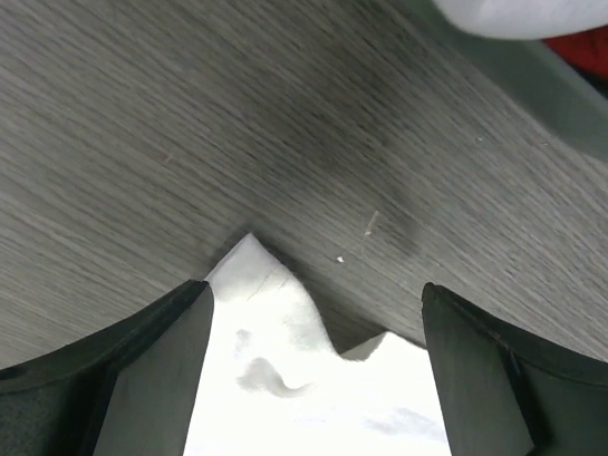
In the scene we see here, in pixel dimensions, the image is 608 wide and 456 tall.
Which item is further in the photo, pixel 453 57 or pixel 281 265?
pixel 281 265

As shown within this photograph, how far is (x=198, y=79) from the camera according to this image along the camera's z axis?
128 millimetres

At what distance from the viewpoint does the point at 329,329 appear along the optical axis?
6.92 inches

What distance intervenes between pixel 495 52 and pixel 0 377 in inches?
3.71

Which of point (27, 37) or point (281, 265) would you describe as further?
point (281, 265)

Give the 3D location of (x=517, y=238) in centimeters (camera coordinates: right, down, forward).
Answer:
(7.9, 0.4, 15.9)

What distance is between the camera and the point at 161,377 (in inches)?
4.01

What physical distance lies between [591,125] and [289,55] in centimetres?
8.1

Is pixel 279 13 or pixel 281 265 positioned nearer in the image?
pixel 279 13

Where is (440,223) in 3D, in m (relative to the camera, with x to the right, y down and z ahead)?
(0.049, -0.002, 0.154)

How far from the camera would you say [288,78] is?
0.421 ft

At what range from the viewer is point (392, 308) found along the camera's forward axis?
0.17 metres

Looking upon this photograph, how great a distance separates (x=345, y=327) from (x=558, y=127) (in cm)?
11.8

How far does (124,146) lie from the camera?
13.6 cm

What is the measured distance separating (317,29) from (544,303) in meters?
0.14

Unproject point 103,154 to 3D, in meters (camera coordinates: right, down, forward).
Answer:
(-0.061, -0.023, 0.137)

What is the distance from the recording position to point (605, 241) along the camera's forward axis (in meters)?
0.16

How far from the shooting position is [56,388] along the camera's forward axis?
63 mm

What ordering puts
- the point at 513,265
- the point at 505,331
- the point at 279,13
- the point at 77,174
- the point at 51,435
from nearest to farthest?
the point at 51,435
the point at 505,331
the point at 279,13
the point at 77,174
the point at 513,265

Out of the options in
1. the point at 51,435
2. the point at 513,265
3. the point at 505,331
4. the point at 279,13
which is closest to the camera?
the point at 51,435

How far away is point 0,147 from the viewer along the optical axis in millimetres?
135

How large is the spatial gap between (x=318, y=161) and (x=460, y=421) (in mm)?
85

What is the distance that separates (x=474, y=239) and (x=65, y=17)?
0.475 feet
